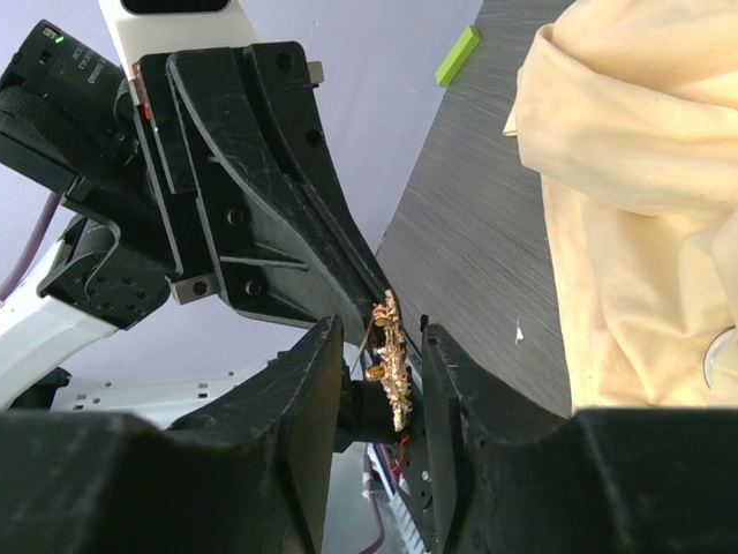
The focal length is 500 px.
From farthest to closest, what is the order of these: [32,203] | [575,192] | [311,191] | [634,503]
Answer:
[32,203] → [575,192] → [311,191] → [634,503]

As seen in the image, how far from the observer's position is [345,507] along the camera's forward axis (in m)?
0.611

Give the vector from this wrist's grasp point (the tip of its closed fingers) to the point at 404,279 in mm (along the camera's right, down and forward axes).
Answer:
(41, -14, 472)

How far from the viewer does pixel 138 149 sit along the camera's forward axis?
25.6 cm

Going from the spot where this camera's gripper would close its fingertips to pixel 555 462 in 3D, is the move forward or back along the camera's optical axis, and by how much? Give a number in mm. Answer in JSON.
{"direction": "back", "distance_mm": 112}

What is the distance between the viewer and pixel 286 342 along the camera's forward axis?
802 mm

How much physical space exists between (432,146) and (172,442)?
24.62 inches

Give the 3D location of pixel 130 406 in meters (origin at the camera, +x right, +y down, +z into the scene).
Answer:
(-0.208, 0.113, 0.441)

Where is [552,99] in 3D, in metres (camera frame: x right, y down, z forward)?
(0.121, -0.116, 0.322)

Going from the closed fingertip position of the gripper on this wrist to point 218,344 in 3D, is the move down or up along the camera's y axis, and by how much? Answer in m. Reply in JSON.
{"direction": "down", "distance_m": 0.086}

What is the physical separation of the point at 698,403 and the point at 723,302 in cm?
6.2

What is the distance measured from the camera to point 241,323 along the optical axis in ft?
2.511

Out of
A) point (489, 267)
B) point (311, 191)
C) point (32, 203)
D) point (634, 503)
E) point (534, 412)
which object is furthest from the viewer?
point (32, 203)

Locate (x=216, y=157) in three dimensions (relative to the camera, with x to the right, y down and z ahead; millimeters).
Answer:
(-58, -45, 191)

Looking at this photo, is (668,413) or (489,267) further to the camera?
(489,267)

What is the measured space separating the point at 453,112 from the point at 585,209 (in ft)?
0.964

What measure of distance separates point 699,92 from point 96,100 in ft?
1.024

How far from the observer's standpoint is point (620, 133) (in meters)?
0.287

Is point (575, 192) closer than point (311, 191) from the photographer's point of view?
No

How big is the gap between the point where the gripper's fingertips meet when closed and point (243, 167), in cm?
7.6

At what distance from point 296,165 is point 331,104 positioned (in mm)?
515

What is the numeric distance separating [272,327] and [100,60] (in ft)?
1.878

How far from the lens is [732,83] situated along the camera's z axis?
0.812ft

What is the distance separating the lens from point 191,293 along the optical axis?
0.686ft

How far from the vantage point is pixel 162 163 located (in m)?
0.198

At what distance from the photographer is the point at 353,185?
718 millimetres

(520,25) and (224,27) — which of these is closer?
(224,27)
